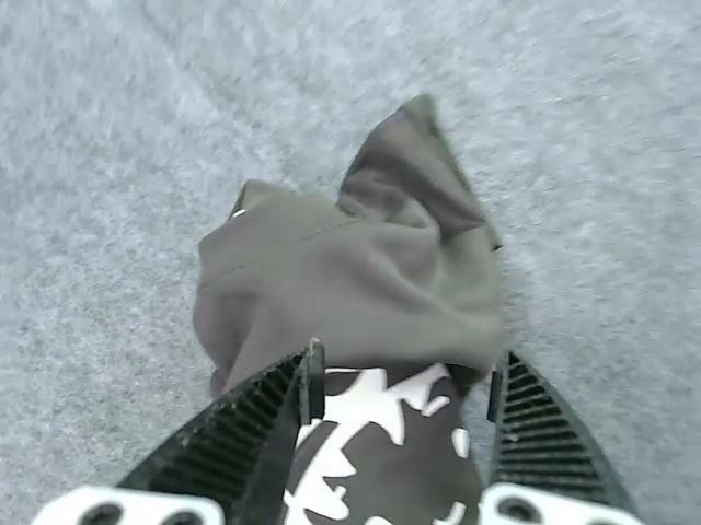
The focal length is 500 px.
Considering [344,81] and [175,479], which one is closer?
[175,479]

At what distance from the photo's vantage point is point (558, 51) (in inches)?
8.65

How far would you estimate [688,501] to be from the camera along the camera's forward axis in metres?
0.216

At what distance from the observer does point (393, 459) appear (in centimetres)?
16.9

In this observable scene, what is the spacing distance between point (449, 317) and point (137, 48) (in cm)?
17.9

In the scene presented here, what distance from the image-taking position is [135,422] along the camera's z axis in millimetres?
220

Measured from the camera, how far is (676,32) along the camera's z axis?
21.9 centimetres

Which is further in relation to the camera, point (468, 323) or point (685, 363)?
point (685, 363)

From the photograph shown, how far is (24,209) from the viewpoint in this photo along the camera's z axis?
0.223 meters

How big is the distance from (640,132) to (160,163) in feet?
0.692

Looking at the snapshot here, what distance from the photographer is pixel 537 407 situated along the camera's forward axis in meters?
0.098

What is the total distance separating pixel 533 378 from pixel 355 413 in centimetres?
7.8

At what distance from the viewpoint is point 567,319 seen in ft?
0.715

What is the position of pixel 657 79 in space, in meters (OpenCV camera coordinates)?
(0.139, -0.079, 0.219)

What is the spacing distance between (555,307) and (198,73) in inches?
7.38

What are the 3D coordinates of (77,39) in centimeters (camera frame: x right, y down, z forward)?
(-11.6, -9.7, 22.2)

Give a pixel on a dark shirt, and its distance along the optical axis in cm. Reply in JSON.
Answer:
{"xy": [351, 284], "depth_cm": 15.5}

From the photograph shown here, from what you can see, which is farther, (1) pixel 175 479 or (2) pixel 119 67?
(2) pixel 119 67
